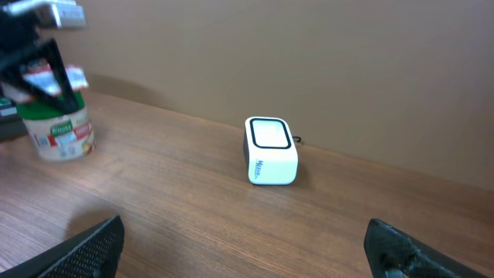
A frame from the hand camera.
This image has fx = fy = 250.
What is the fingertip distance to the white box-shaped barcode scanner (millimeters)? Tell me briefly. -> Something like 355 mm.
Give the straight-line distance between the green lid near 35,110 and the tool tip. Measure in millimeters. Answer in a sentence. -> It measures 303 mm.
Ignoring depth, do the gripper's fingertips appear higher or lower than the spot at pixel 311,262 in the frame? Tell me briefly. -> In the frame, the gripper's fingertips appear higher than the spot at pixel 311,262.
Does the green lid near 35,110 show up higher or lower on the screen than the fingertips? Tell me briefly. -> The green lid near 35,110 is higher in the shot.
